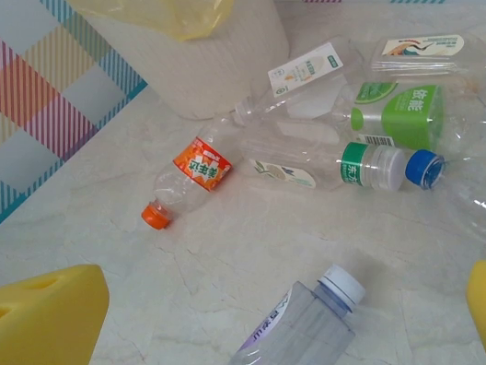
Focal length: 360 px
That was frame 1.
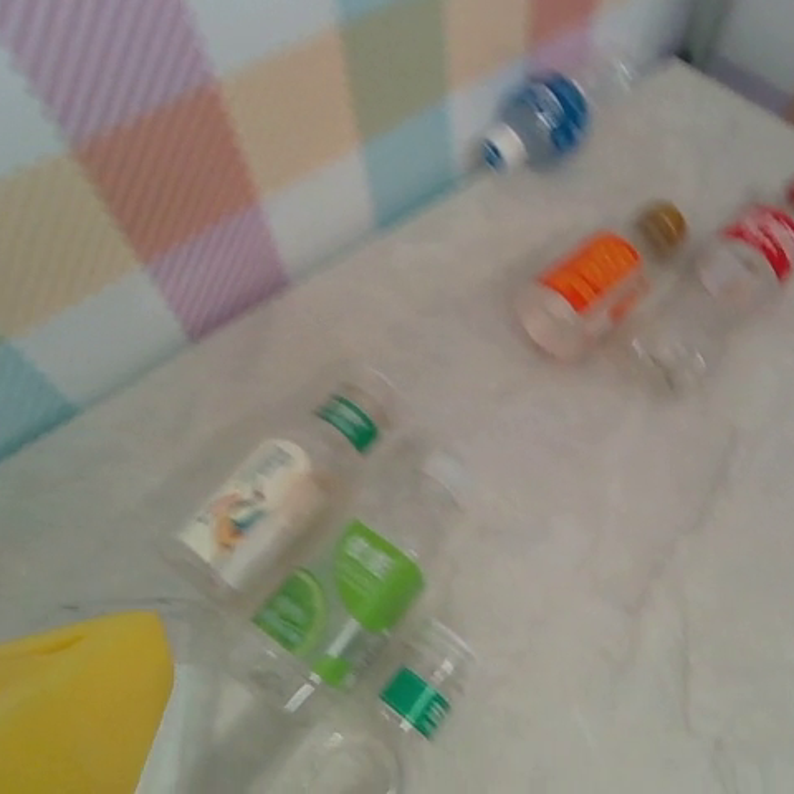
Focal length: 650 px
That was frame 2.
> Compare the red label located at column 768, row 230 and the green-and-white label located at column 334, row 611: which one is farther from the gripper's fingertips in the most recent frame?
the red label
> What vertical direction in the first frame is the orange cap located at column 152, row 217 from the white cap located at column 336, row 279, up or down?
up
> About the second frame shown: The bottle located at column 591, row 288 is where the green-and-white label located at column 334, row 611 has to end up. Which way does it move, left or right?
right
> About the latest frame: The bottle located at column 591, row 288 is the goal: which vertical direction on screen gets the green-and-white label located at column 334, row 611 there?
up
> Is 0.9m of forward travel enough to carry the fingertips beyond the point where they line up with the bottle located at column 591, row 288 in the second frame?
yes
